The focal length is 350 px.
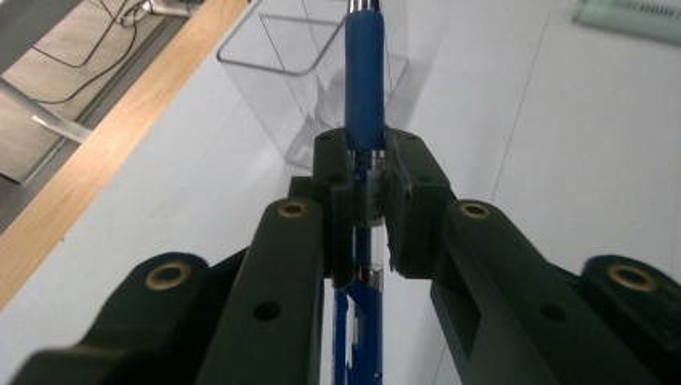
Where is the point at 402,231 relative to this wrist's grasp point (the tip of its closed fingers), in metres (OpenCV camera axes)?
(0.011, 0.014, -0.021)

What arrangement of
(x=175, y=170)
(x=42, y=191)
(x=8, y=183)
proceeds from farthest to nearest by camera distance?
1. (x=8, y=183)
2. (x=42, y=191)
3. (x=175, y=170)

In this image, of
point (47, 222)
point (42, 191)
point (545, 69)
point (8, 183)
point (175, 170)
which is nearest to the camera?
point (545, 69)

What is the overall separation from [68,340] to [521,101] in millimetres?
356

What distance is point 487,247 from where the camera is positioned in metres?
0.068

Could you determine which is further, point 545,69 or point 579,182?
point 545,69

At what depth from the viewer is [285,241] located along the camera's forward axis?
70 millimetres

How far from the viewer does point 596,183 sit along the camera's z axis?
209mm

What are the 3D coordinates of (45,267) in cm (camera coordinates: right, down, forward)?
(-23.3, 5.9, 27.3)

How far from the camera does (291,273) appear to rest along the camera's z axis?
6.2cm

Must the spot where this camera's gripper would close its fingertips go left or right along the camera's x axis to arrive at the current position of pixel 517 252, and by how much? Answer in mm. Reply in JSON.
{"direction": "right", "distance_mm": 29}

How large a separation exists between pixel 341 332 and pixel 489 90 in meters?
0.225

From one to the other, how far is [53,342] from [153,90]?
261 mm

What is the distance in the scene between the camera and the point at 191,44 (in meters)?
0.410

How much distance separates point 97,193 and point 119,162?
3.5cm

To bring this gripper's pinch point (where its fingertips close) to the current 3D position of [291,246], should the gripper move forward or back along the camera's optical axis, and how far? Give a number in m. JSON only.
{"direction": "back", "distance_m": 0.039}

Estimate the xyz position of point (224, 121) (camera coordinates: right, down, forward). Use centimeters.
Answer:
(-10.3, -6.3, 30.7)

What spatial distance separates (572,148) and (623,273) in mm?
190

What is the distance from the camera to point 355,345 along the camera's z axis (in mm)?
101

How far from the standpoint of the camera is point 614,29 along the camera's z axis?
257 mm

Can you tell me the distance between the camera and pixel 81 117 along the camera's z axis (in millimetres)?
1367

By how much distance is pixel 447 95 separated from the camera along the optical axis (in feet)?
0.869

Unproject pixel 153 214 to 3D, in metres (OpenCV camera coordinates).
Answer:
(-0.148, 0.017, 0.275)

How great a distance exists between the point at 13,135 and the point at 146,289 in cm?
189.8

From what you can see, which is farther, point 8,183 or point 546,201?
point 8,183

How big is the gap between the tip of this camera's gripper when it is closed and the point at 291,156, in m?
0.160
